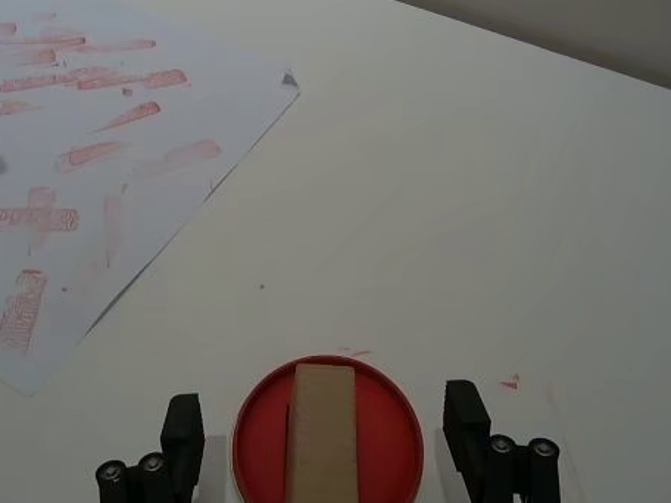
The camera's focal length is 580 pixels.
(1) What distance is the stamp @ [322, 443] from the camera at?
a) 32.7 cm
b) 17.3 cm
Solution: b) 17.3 cm
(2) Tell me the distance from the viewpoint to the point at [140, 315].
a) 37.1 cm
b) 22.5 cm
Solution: b) 22.5 cm
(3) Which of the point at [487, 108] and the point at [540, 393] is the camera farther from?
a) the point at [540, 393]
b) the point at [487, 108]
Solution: b) the point at [487, 108]
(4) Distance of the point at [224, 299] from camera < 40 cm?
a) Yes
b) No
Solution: a) Yes
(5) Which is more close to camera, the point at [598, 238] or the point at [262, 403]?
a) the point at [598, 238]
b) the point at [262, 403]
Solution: b) the point at [262, 403]
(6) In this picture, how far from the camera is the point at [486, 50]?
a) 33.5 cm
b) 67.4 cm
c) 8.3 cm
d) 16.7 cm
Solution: a) 33.5 cm
